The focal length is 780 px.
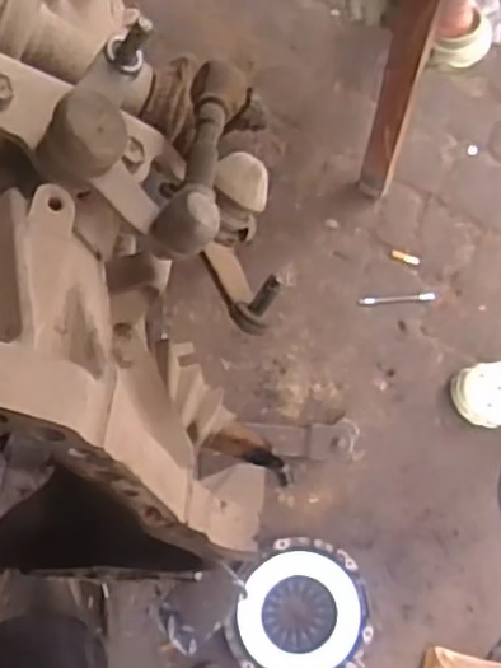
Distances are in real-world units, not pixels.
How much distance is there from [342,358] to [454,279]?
24.2cm

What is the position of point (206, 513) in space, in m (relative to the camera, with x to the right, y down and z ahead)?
(-0.021, 0.087, 0.364)

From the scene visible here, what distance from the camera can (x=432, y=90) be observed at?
4.835ft

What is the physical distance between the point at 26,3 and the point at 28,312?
176mm

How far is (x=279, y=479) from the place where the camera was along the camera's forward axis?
1340 millimetres

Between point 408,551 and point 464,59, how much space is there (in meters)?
0.769

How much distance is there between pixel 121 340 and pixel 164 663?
1.015 meters

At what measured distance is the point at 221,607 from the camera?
973 mm

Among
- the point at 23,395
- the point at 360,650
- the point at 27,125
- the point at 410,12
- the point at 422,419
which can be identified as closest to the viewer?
the point at 23,395

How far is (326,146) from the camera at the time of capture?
1459 millimetres

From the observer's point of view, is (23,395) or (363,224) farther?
(363,224)

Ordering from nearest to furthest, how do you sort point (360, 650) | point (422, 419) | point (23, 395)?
point (23, 395), point (360, 650), point (422, 419)

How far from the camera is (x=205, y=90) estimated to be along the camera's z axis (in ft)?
1.281

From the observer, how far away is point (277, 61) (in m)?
1.498

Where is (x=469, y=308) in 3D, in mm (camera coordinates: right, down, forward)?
(384, -36, 1421)

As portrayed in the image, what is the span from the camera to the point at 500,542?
1361mm

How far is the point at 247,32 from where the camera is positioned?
4.925ft

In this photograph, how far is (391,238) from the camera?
1.436 metres

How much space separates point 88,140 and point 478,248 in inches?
47.57

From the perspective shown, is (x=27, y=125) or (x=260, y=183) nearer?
(x=27, y=125)

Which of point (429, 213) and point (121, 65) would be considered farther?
point (429, 213)

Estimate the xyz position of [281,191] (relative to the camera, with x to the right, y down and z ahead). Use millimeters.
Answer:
(53, -243, 1457)

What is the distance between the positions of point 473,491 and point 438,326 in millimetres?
299
